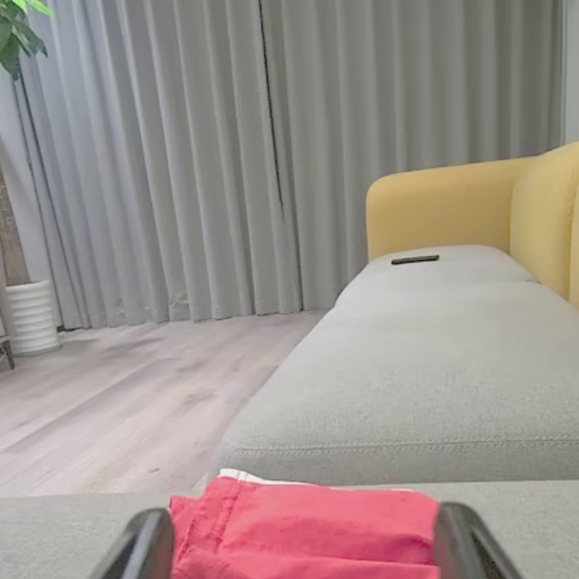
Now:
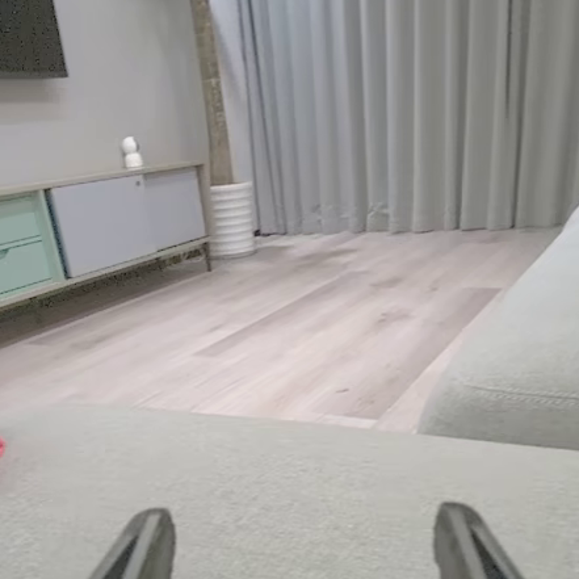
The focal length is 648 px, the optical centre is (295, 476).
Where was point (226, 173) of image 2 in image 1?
[21, 274]
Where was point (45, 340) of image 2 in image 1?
out of view
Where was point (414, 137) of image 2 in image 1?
[202, 234]
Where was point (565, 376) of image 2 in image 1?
[311, 431]
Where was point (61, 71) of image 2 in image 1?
out of view
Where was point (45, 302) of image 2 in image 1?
out of view
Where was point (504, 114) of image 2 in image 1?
[280, 213]
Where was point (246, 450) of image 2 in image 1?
[30, 521]
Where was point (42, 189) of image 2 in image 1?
out of view
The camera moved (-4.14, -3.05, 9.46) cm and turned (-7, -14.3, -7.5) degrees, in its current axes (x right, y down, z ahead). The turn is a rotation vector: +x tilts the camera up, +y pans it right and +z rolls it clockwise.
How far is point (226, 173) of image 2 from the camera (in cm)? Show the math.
In image 1: (21, 274)
Lens distortion: small
With the camera's turn undone = (21, 274) rotated by (7, 14.3, 7.5) degrees = (221, 176)
Parallax in x = 221 - 226 = -5 px, too small to triangulate
Depth by eye: about 346.2 cm
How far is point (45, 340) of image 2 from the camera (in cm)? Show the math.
In image 1: out of view, so can't triangulate
Depth by eye: about 231.4 cm
